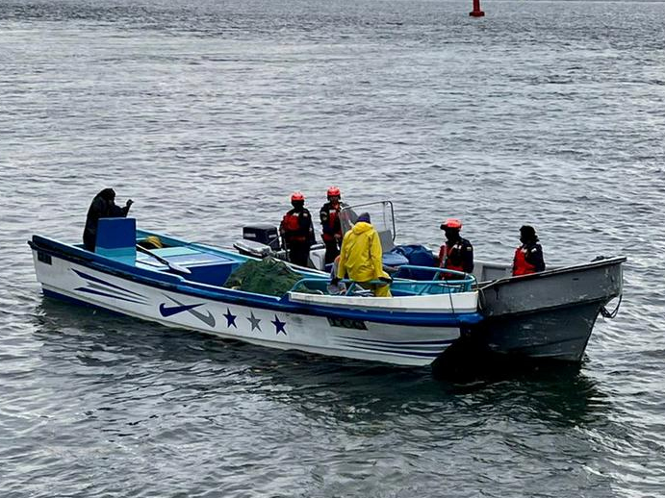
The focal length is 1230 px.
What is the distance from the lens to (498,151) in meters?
43.8

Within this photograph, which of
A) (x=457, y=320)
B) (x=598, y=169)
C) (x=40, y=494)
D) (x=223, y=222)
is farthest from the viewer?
(x=598, y=169)

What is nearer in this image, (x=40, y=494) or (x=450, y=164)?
(x=40, y=494)

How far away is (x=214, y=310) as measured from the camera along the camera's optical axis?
21311mm

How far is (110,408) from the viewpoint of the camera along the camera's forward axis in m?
18.6

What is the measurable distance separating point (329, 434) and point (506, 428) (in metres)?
2.55

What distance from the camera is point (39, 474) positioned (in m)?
16.1

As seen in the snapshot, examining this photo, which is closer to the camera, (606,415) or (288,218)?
(606,415)

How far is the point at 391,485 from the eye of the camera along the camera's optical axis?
15.7m

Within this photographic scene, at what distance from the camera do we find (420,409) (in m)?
18.4

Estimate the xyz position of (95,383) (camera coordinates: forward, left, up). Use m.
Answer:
(19.76, 3.74, -2.13)

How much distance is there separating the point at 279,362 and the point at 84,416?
3646 millimetres

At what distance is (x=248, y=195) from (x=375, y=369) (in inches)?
622

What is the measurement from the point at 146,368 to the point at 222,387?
5.47 ft

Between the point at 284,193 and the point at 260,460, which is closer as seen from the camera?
the point at 260,460

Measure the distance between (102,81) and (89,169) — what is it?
1311 inches

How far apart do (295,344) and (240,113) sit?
36.5 meters

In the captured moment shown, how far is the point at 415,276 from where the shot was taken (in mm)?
20998

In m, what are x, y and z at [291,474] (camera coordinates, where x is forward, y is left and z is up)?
(16.10, 0.54, -2.94)

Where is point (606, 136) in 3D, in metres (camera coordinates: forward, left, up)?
(47.79, -10.74, 4.43)

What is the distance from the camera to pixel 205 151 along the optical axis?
44.4 metres

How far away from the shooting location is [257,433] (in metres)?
17.5

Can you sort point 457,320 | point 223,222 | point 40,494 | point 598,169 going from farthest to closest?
point 598,169 → point 223,222 → point 457,320 → point 40,494
